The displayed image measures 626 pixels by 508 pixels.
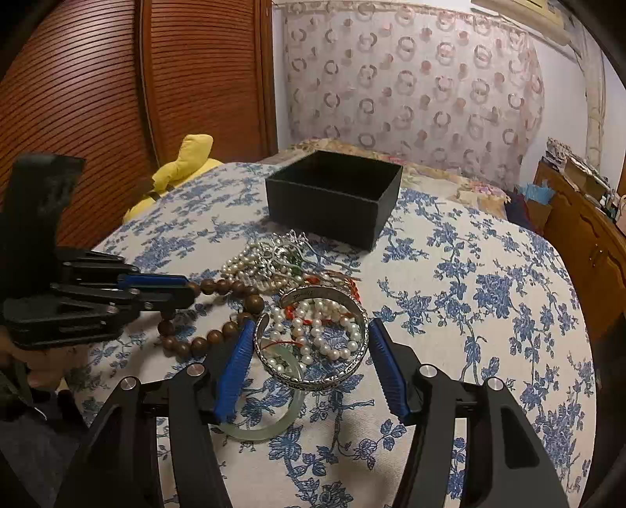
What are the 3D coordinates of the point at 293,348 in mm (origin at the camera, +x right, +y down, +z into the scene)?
(-13, 61, 165)

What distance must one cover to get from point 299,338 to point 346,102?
7.140ft

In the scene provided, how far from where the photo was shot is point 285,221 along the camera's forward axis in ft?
0.903

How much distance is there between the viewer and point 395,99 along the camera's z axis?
156.1 centimetres

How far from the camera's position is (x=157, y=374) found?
0.143 meters

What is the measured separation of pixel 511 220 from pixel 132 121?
163.8 centimetres

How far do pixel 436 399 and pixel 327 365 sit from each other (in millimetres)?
103

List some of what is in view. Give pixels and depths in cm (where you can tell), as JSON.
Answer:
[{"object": "patterned curtain", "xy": [411, 90], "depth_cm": 145.1}, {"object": "brown slatted wardrobe", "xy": [117, 98]}, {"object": "silver cuff bangle", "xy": [313, 340]}]

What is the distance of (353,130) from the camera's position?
1898 millimetres

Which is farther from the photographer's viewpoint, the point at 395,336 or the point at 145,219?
the point at 145,219

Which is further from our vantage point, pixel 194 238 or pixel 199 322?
pixel 194 238

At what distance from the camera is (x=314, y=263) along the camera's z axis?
0.231 metres

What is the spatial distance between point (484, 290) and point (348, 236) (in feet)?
0.500

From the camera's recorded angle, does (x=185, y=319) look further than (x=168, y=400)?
Yes

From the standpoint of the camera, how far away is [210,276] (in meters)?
0.221

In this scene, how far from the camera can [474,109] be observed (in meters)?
1.289

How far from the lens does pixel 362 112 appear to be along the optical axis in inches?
69.13

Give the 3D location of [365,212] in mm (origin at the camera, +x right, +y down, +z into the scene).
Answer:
(49, -47, 214)
